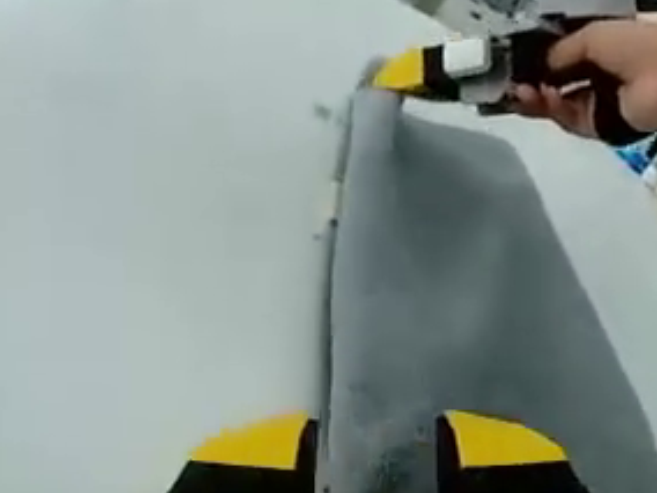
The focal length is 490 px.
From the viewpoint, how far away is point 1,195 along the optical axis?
0.553ft

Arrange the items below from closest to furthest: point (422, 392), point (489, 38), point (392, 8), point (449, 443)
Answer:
point (449, 443)
point (422, 392)
point (489, 38)
point (392, 8)

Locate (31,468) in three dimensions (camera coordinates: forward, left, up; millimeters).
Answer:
(110, 86, -64)

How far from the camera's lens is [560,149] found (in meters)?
0.668

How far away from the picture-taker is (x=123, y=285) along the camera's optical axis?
0.569 feet

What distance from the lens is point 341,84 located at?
0.431 metres

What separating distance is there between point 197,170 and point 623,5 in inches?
10.21

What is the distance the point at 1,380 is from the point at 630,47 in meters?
0.312

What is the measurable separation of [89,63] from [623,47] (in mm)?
315

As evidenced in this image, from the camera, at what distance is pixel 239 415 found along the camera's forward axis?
158mm

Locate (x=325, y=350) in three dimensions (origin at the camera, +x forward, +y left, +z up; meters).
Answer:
(0.197, 0.002, -0.042)

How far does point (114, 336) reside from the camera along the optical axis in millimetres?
156

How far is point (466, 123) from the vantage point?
52.8cm

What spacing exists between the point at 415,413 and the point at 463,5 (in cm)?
288.2

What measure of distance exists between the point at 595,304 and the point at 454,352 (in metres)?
0.200

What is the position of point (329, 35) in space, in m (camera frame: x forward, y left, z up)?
(0.532, 0.003, 0.242)

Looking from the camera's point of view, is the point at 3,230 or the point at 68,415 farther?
the point at 3,230

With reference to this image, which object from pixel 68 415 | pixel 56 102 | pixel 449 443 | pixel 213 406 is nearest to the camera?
pixel 449 443

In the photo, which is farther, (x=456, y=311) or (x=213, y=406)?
(x=456, y=311)

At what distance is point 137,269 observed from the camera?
18.2cm

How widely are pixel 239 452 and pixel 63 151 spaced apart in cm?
17.7

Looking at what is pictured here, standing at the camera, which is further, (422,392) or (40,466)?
(422,392)

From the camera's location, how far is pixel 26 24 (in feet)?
0.855
